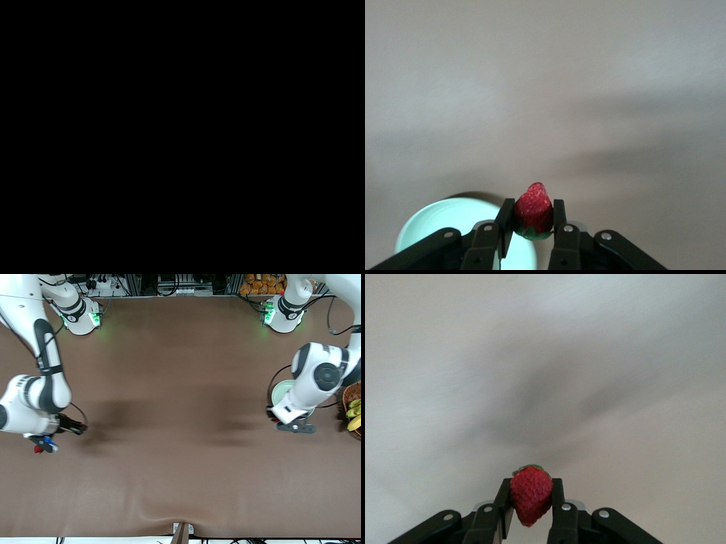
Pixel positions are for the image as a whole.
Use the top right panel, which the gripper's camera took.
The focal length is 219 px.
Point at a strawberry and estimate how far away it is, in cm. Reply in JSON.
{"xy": [533, 209], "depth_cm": 14.0}
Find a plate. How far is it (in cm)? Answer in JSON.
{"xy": [432, 222], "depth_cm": 32.1}
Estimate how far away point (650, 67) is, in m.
0.28
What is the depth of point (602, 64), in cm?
28.3
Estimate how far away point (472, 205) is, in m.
0.31
